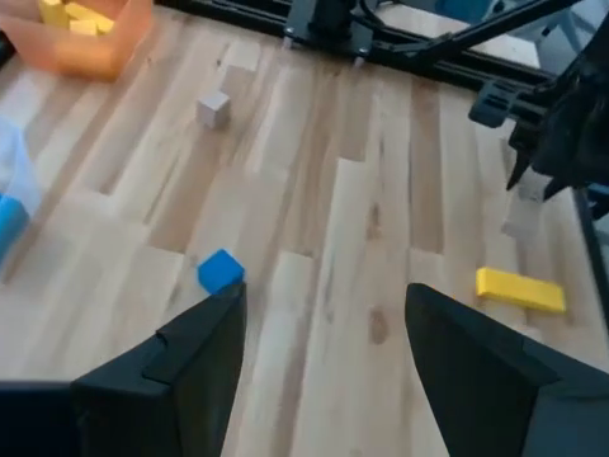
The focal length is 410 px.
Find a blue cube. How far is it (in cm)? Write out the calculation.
Position in the image: (221, 272)
Edge pixels: (202, 286), (237, 260)
Span in the image = √((237 - 202)² + (286 - 260)²) = 44 px
True span ≈ 3.8 cm
Distance = focal length · true span / span in the image = 410 · 3.8 / 44 = 35.4 cm
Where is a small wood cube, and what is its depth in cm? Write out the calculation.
Position in the image: (215, 103)
Edge pixels: (213, 93), (213, 127)
Span in the image = 127 - 93 = 34 px
True span ≈ 3.8 cm
Distance = focal length · true span / span in the image = 410 · 3.8 / 34 = 45.8 cm
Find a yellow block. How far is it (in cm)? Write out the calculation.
Position in the image: (509, 287)
Edge pixels: (477, 281), (563, 299)
Span in the image = √((563 - 477)² + (299 - 281)²) = 88 px
True span ≈ 9.5 cm
Distance = focal length · true span / span in the image = 410 · 9.5 / 88 = 44.3 cm
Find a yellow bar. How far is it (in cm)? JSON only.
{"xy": [57, 18], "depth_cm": 47.6}
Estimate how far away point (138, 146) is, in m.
0.455
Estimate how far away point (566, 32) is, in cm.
214.6
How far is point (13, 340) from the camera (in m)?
0.329
